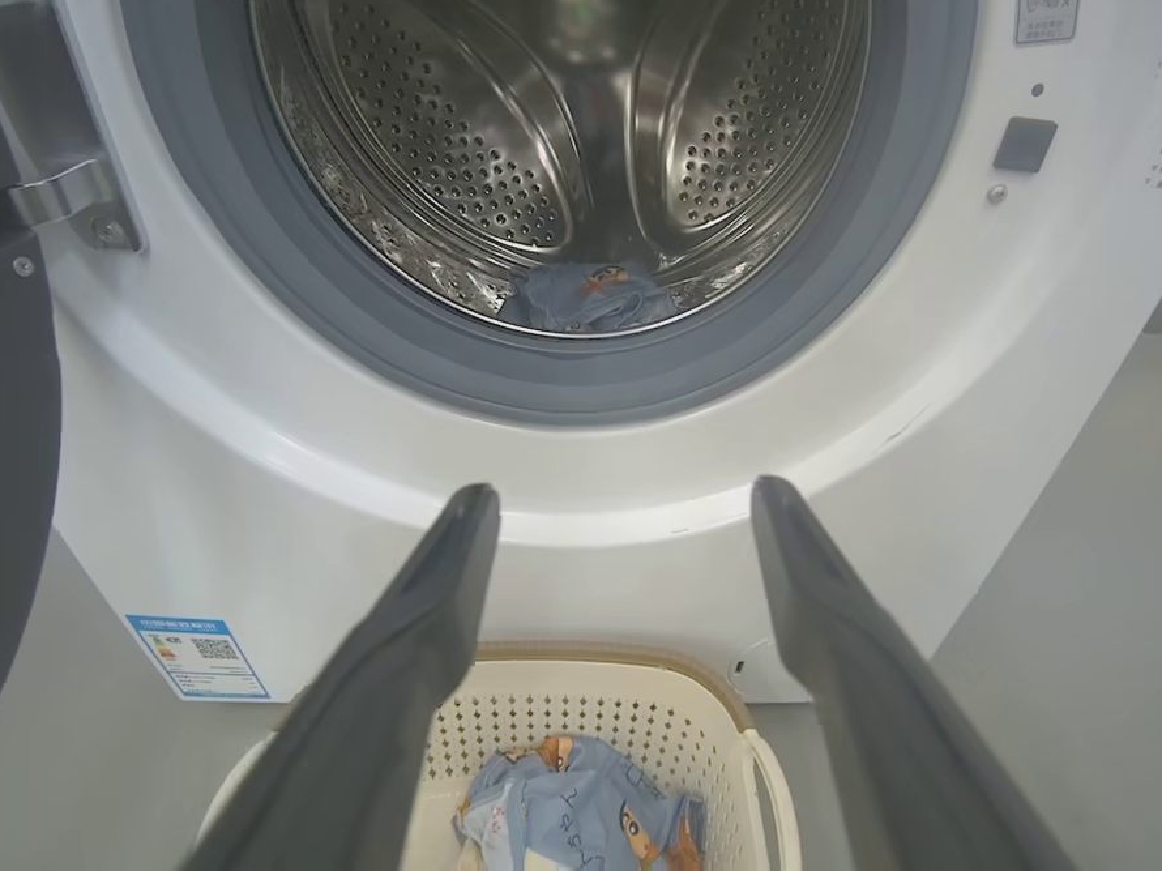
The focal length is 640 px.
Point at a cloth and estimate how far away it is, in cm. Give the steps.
Position in the image: (564, 801)
Edges: (462, 803), (701, 803)
Apparent size = 701 - 462 = 239 px
Physical size ≈ 15.4 cm
Depth = focal length · physical size / apparent size = 640 · 15.4 / 239 = 41.2 cm
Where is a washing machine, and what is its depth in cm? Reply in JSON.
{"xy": [216, 161], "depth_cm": 24.9}
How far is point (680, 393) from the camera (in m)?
0.34
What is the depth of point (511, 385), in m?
0.33
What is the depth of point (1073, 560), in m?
0.67
